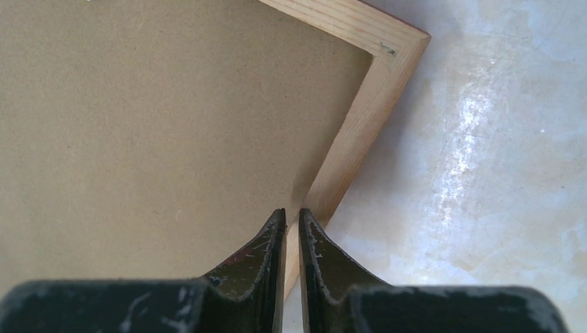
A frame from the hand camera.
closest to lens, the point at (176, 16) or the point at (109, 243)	the point at (176, 16)
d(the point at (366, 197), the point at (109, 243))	170 millimetres
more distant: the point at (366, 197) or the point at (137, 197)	the point at (137, 197)
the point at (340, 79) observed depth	137 millimetres
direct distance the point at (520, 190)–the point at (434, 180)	34 millimetres
